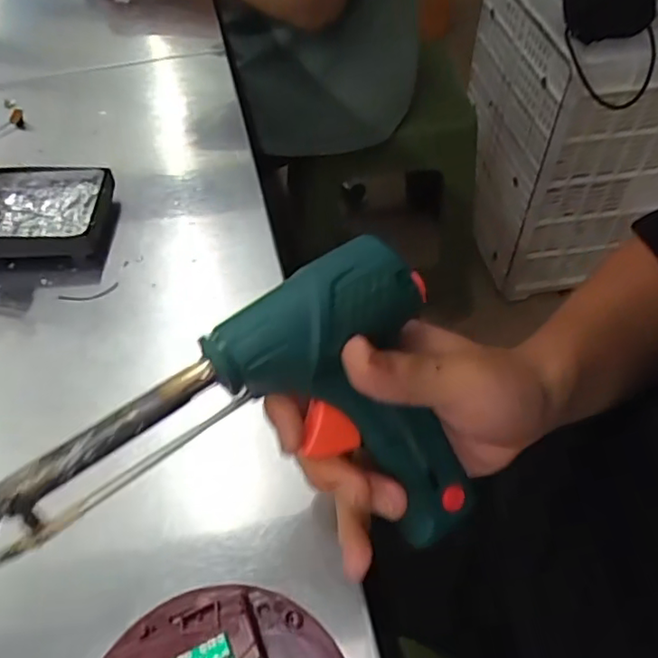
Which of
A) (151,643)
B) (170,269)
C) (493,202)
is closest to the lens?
(151,643)

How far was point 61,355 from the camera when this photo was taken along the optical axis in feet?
1.265

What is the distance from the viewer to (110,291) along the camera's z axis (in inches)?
16.24

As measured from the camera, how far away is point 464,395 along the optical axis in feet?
0.824

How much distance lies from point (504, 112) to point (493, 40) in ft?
0.526

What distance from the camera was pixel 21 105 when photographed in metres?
0.540

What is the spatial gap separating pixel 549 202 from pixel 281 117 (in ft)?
1.726

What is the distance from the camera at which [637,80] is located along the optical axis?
2.893 feet

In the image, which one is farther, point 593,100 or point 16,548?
point 593,100

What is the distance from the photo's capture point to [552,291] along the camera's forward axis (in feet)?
4.384

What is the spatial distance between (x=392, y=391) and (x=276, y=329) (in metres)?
0.052

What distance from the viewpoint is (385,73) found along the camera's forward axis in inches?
33.17

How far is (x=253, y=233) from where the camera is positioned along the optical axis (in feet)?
1.445

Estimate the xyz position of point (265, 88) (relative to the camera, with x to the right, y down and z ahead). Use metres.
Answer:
(-0.089, -0.341, 0.815)

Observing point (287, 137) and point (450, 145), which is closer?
point (287, 137)

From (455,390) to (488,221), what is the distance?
1.038 metres

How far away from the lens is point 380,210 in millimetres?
1508

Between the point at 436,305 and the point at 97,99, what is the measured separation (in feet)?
2.971

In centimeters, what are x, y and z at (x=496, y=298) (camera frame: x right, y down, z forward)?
(37.0, -7.1, 132.2)

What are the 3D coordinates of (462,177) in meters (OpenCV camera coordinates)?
(0.244, -0.279, 1.073)

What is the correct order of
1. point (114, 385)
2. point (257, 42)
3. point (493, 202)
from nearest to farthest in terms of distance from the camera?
point (114, 385)
point (257, 42)
point (493, 202)

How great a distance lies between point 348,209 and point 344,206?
0.015 meters

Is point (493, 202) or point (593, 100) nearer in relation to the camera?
point (593, 100)
